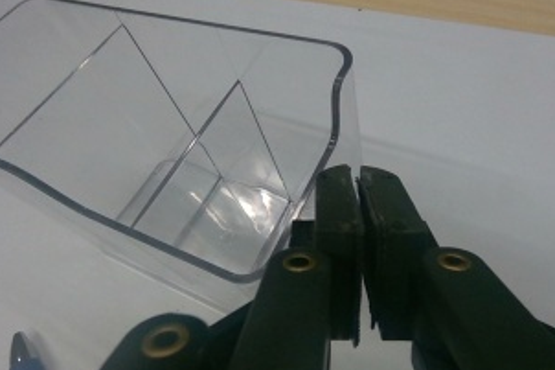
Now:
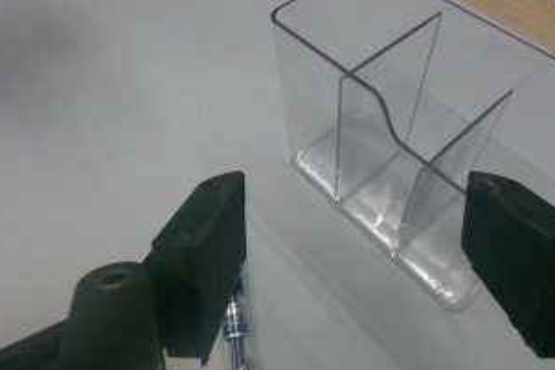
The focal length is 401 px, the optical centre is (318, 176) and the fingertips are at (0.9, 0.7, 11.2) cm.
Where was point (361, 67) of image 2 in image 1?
[4, 141]
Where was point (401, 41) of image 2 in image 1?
[69, 78]
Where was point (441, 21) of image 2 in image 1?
[130, 30]
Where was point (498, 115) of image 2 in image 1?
[245, 98]
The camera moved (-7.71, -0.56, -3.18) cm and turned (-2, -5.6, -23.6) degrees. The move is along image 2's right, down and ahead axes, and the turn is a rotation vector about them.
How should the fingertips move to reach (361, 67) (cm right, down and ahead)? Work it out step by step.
Match in image 1: (4, 141)
Lens distortion: small
Corrected for the turn = (4, 141) rotated by (2, 5.6, 23.6) degrees = (99, 21)
Parallax in x = 99 - 361 = -262 px
Pixels from centre = 99 - 318 = -219 px
Depth = (focal length * move right - pixels from centre * move ahead) / parallax = (401 * (-7.71) - (-219) * (-3.18)) / (-262) = (-3091.71 - 696.42) / (-262) = -3788.13 / (-262) = 14.5 cm
Right of the camera = (x - centre x) * depth / focal length = (361 - 318) * 14.5 / 401 = 1.6 cm
Down from the camera = (y - centre y) * depth / focal length = (67 - 176) * 14.5 / 401 = -3.9 cm
Offset = (right, down, depth) - fingertips = (1.6, -3.9, 14.5) - (0.9, 0.7, 11.2) = (0.7, -4.6, 3.3) cm
Would the fingertips close on that exact spot? no
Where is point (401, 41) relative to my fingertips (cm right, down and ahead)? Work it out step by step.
Match in image 1: (69, 78)
Lens distortion: small
Corrected for the turn = (69, 78) rotated by (2, 5.6, 23.6) degrees = (176, -13)
Parallax in x = 176 - 401 = -225 px
Pixels from centre = 176 - 318 = -142 px
Depth = (focal length * move right - pixels from centre * move ahead) / parallax = (401 * (-7.71) - (-142) * (-3.18)) / (-225) = (-3091.71 - 451.56) / (-225) = -3543.27 / (-225) = 15.7 cm
Right of the camera = (x - centre x) * depth / focal length = (401 - 318) * 15.7 / 401 = 3.2 cm
Down from the camera = (y - centre y) * depth / focal length = (41 - 176) * 15.7 / 401 = -5.3 cm
Offset = (right, down, depth) - fingertips = (3.2, -5.3, 15.7) - (0.9, 0.7, 11.2) = (2.3, -6.0, 4.5) cm
Would the fingertips close on that exact spot? no
